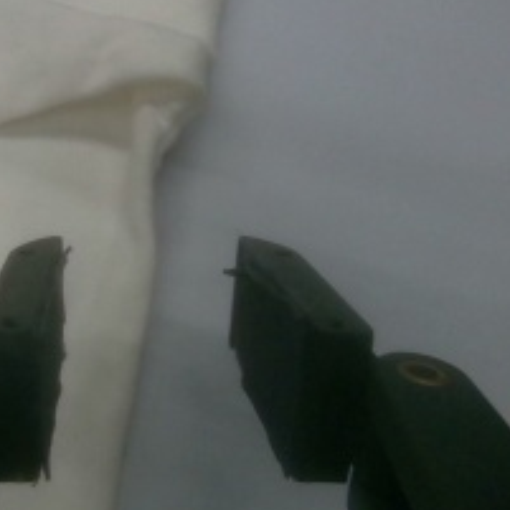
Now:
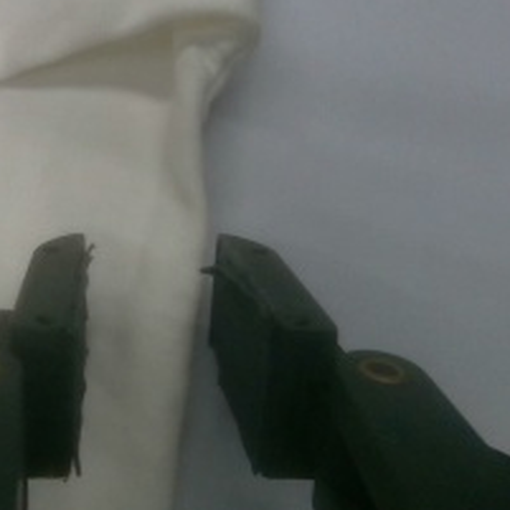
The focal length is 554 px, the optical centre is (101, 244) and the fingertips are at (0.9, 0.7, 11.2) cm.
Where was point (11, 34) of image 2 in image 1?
out of view
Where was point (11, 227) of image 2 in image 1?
out of view
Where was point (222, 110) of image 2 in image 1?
[173, 159]
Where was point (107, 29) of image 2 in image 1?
[76, 88]
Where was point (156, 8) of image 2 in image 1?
[117, 72]
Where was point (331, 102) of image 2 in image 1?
[271, 152]
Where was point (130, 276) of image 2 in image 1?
[86, 303]
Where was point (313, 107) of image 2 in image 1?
[255, 156]
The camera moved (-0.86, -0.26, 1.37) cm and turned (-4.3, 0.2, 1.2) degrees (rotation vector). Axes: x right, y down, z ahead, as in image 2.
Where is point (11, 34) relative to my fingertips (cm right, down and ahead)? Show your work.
In image 1: out of view, so can't triangulate
Estimated depth ≈ 12.8 cm
Right of the camera = (x − centre x) × depth ÷ focal length = (11 − 101) × 12.8 ÷ 554 = -2.1 cm
Down from the camera = (y − centre y) × depth ÷ focal length = (34 − 244) × 12.8 ÷ 554 = -4.9 cm
From the fingertips = (right, down, depth) − fingertips = (-2.1, -4.9, 12.8) − (0.9, 0.7, 11.2) = (-3.0, -5.6, 1.6) cm
If I closed now, would that point be between the fingertips? no
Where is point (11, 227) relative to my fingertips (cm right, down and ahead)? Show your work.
In image 1: out of view, so can't triangulate
Estimated depth ≈ 11.6 cm
Right of the camera = (x − centre x) × depth ÷ focal length = (11 − 101) × 11.6 ÷ 554 = -1.9 cm
Down from the camera = (y − centre y) × depth ÷ focal length = (227 − 244) × 11.6 ÷ 554 = -0.4 cm
From the fingertips = (right, down, depth) − fingertips = (-1.9, -0.4, 11.6) − (0.9, 0.7, 11.2) = (-2.8, -1.1, 0.4) cm
If I closed now, would that point be between the fingertips? maybe
